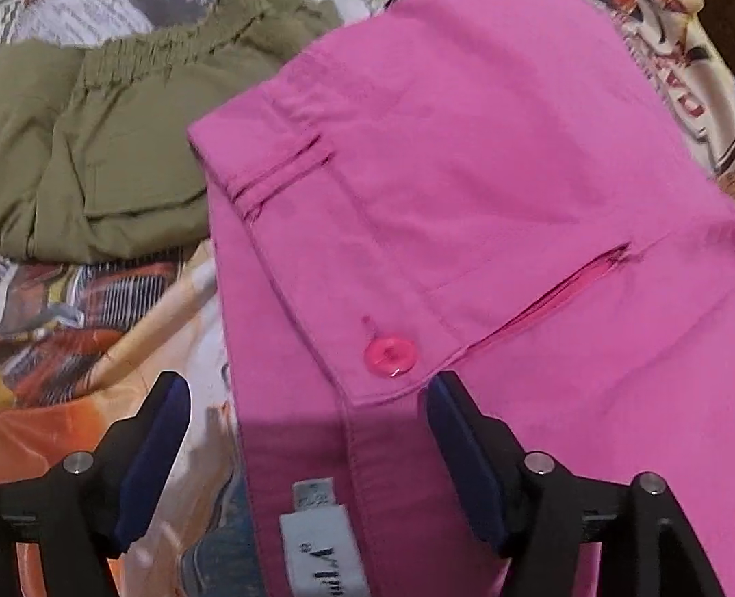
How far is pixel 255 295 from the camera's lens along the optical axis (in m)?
0.154

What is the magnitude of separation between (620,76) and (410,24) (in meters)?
0.148

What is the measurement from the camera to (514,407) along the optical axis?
0.126m

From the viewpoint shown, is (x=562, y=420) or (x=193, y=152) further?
(x=193, y=152)

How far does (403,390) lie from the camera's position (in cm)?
12.7

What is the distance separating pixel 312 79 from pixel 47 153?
17.3cm

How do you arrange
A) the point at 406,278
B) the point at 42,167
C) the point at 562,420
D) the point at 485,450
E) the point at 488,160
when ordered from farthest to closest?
the point at 42,167 → the point at 488,160 → the point at 406,278 → the point at 562,420 → the point at 485,450

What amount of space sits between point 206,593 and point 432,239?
15.4 cm

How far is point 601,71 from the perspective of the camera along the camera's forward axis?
20.5 cm

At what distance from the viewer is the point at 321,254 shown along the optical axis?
15.5cm

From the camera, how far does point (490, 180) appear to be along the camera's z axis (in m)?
0.165

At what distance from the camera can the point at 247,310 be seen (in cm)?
15.1

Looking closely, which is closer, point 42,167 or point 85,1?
point 42,167

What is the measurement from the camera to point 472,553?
0.102 m

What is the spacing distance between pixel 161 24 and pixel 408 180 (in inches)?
11.92

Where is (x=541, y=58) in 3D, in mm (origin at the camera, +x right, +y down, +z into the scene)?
(97, -124, 184)

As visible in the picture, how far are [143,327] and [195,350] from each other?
0.092ft

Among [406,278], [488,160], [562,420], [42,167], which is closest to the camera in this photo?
[562,420]

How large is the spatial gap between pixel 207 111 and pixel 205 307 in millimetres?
118

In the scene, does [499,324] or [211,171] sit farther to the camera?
[211,171]

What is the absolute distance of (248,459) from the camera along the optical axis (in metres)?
0.124

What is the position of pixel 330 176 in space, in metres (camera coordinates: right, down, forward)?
(-0.015, -0.051, 0.171)

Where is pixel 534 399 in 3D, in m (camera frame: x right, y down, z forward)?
(0.054, 0.033, 0.126)
